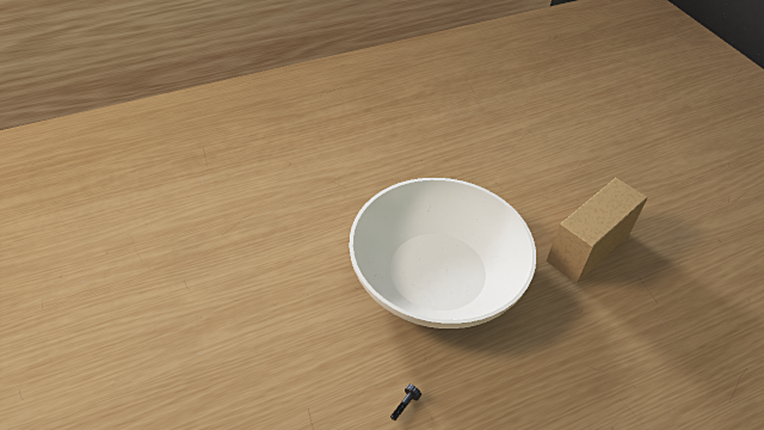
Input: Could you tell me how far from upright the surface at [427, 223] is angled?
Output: 59°
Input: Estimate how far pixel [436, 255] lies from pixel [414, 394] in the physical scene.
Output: 13.2 cm
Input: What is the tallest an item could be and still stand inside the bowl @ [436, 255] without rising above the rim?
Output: 3.5 cm
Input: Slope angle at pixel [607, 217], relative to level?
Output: 0°
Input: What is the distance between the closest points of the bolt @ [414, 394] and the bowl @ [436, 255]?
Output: 4.2 cm
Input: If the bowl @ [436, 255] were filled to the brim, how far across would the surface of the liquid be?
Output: 14.1 cm
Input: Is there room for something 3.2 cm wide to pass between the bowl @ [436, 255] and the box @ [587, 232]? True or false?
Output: false
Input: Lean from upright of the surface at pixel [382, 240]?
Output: 55°
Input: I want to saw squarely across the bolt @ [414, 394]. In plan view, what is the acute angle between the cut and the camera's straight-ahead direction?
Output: 53°
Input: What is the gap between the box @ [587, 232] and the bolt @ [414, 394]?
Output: 16.8 cm
